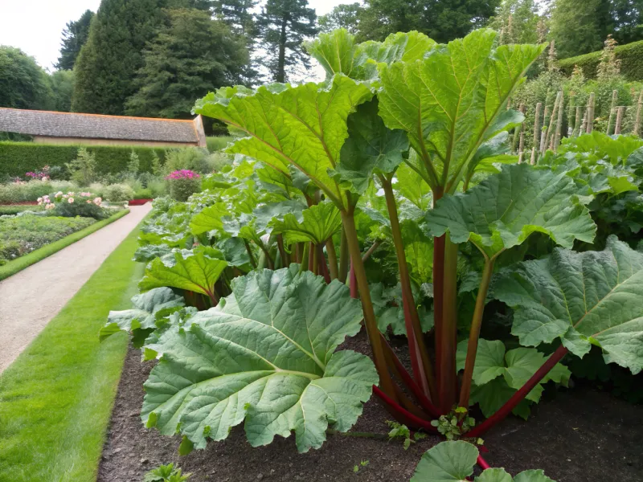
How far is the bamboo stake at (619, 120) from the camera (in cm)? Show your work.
Endpoints: (621, 106), (616, 135)
Real span ≈ 40.1 cm
Span in pixels = √((621 − 616)² + (135 − 106)²) = 29 px
Focal length ≈ 410 px
Depth = focal length × real span ÷ span in pixels = 410 × 40.1 ÷ 29 = 566.9 cm
